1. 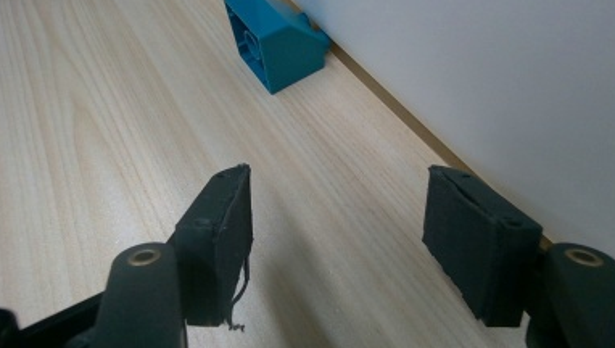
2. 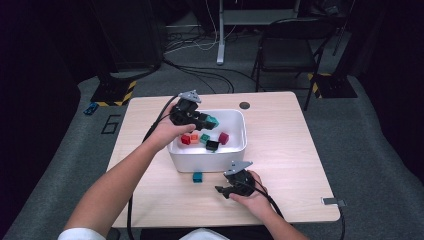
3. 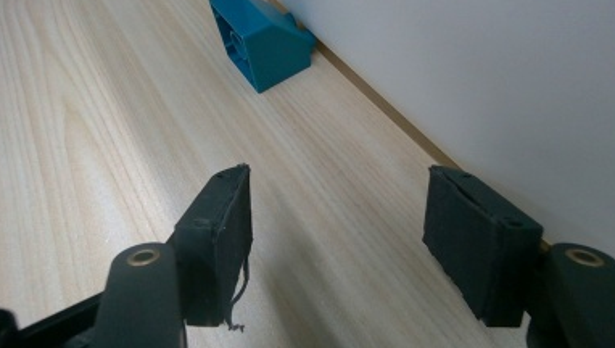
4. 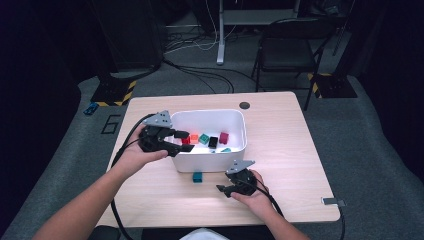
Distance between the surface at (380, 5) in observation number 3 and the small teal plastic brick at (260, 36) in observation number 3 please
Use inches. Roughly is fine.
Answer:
~2 in
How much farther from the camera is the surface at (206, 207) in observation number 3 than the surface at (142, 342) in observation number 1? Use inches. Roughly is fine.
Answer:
1 in
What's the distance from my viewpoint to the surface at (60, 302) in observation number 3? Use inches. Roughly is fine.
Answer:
~5 in
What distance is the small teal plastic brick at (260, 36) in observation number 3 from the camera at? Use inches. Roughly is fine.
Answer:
~5 in
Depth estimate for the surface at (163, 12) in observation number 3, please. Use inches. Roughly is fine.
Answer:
~8 in
